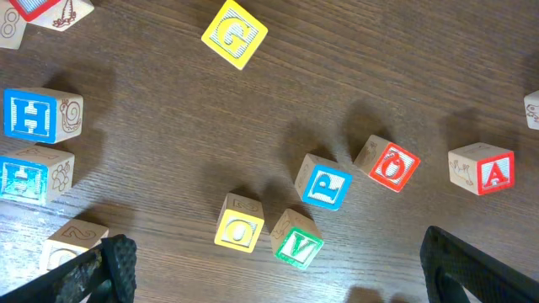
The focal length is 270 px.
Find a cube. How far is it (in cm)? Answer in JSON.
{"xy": [234, 34], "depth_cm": 16.9}
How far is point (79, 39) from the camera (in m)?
0.19
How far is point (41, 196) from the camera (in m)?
0.18
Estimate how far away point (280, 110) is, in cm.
21.4
